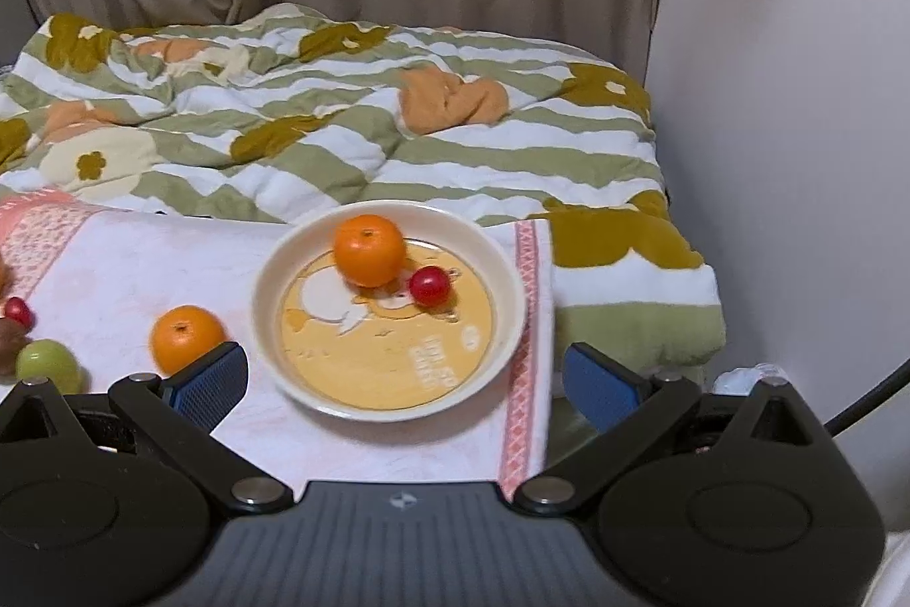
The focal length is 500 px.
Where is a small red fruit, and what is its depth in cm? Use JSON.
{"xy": [429, 284], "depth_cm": 36.2}
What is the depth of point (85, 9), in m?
1.359
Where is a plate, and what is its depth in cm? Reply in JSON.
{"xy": [470, 297], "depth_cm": 37.8}
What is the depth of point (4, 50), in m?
1.233
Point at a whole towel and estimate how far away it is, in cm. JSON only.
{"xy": [143, 273], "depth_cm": 41.0}
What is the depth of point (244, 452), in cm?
29.3
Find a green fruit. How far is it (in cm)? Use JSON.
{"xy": [48, 364], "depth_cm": 28.5}
